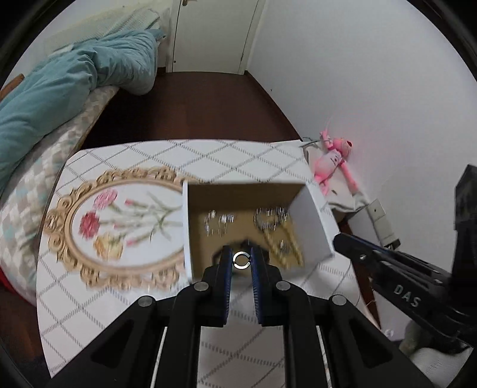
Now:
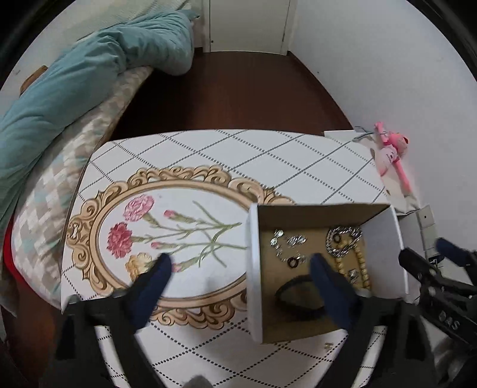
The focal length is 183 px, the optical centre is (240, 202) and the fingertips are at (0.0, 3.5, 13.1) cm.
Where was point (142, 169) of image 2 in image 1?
[108, 170]
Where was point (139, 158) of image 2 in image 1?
[106, 162]
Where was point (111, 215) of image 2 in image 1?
[83, 207]
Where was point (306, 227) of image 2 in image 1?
[236, 208]
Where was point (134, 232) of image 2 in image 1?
[101, 218]
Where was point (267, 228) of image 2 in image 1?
[202, 209]
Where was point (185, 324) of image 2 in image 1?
[140, 288]
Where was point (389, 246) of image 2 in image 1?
[310, 217]
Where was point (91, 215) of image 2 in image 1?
[66, 208]
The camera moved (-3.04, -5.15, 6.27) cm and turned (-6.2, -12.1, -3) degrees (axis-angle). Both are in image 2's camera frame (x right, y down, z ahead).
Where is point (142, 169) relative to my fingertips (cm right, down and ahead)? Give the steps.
In image 1: (108, 170)
Lens distortion: too large to triangulate
Estimated depth: about 24.9 cm
Right of the camera: about -15.0 cm
Down from the camera: about -5.2 cm
Offset = (right, down, depth) - fingertips = (-15.0, -5.2, 24.9) - (0.0, 3.5, 13.1) = (-15.0, -8.7, 11.8) cm
If I closed now, would that point be between the fingertips? no
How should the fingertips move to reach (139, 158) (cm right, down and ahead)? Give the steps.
In image 1: (106, 162)
Lens distortion: too large to triangulate
Estimated depth: about 25.8 cm
Right of the camera: about -16.4 cm
Down from the camera: about -7.2 cm
Offset = (right, down, depth) - fingertips = (-16.4, -7.2, 25.8) - (0.0, 3.5, 13.1) = (-16.4, -10.7, 12.7) cm
If I closed now, would that point be between the fingertips? no
